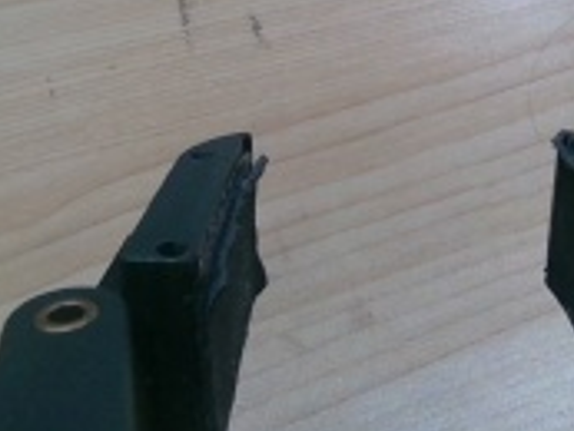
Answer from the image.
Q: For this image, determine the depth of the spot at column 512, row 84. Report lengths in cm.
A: 19.9 cm from the camera.
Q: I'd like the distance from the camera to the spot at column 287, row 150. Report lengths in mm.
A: Roughly 194 mm.
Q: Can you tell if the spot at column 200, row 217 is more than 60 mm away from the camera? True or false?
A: true
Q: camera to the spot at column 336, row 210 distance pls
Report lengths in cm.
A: Looks like 18.2 cm.
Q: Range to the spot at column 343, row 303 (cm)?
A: 16.8 cm, roughly.
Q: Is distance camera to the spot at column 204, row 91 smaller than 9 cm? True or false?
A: false
